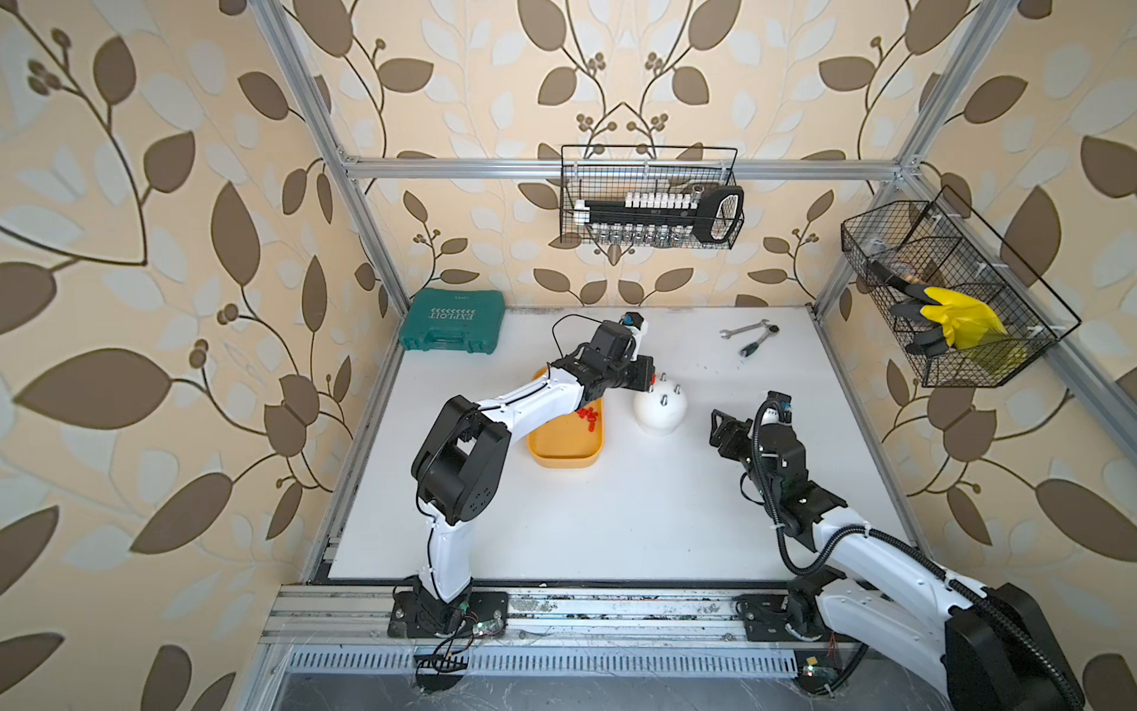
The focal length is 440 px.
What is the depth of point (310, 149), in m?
0.881
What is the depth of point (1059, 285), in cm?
63.8
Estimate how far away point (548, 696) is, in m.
0.681
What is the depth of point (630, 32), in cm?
76.8
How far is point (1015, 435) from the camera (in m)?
0.705
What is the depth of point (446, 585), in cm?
61.7
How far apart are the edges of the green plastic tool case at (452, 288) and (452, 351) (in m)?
0.198
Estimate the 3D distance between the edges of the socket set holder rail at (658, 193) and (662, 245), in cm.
10.8
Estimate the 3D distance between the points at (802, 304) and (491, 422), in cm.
106.8
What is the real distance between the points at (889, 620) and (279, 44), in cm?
127.4
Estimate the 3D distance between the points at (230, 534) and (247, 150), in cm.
60.9
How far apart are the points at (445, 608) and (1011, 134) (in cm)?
116.4
